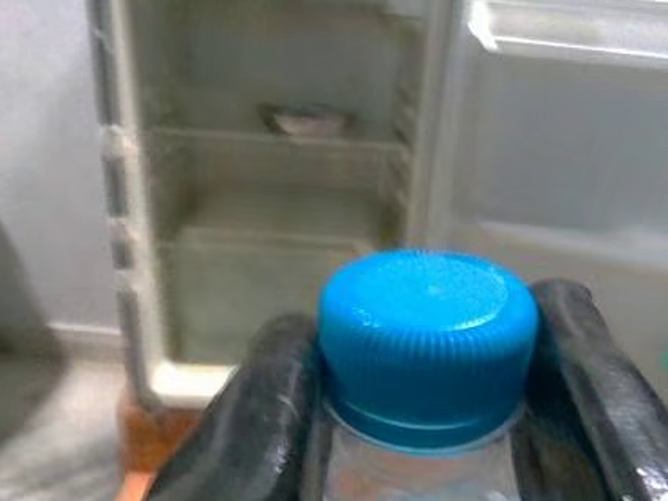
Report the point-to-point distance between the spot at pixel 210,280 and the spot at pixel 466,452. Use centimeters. 98cm
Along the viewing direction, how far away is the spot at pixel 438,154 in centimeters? 73cm
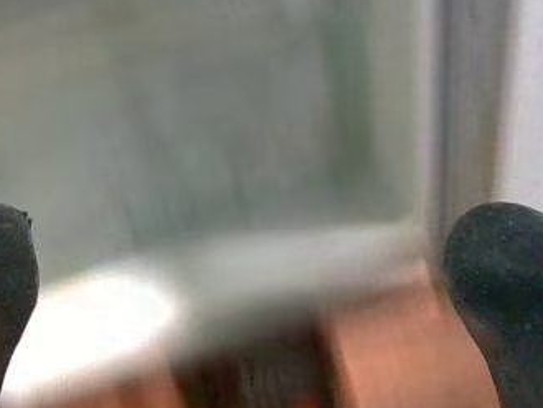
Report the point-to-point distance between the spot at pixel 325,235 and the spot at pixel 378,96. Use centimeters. 15cm
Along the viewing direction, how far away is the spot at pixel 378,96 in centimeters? 56cm
